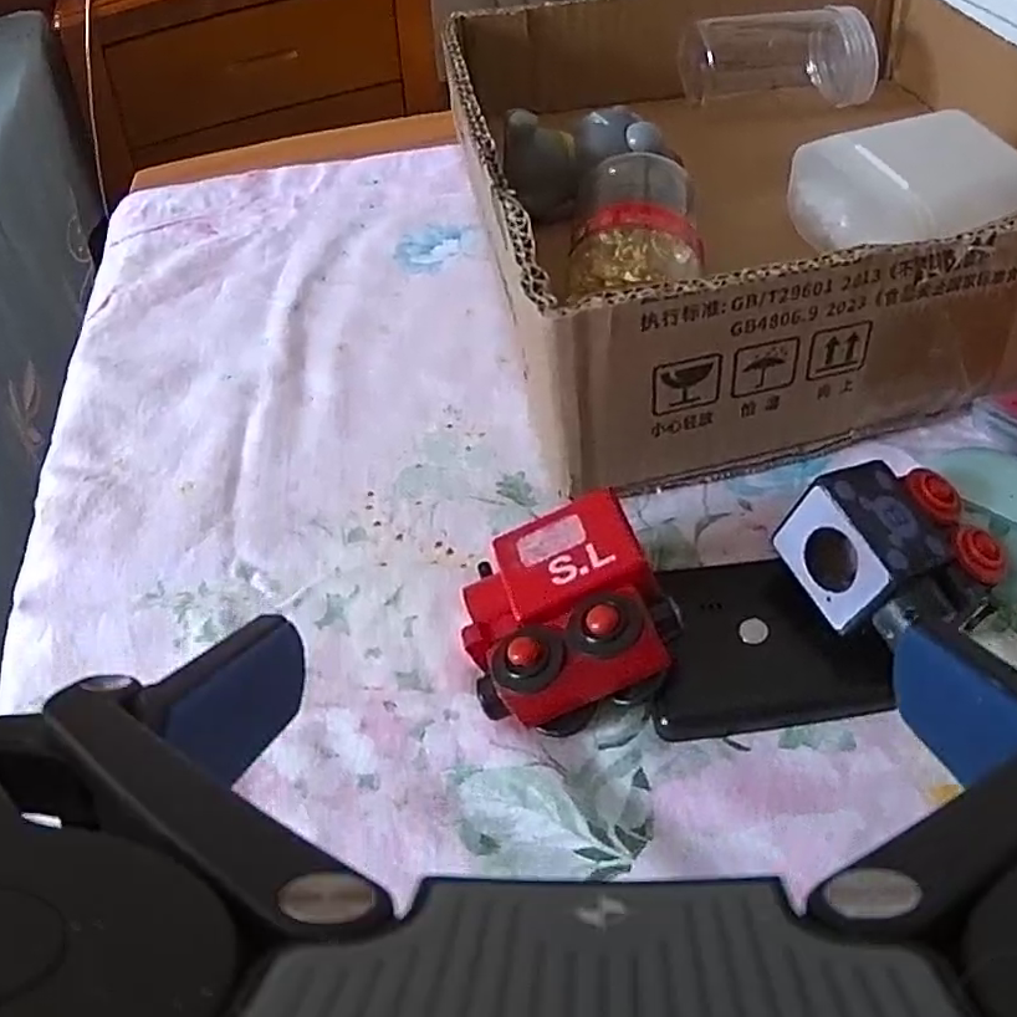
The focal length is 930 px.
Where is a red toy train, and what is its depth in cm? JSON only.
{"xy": [572, 623], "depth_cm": 22.1}
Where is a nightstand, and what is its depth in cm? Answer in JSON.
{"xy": [296, 27], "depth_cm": 104.4}
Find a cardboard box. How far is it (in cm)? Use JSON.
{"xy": [786, 353], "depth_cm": 26.3}
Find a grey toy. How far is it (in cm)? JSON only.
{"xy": [545, 157], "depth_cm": 34.2}
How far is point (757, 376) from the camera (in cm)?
26.6
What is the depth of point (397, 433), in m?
0.310
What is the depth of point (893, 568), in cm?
21.6
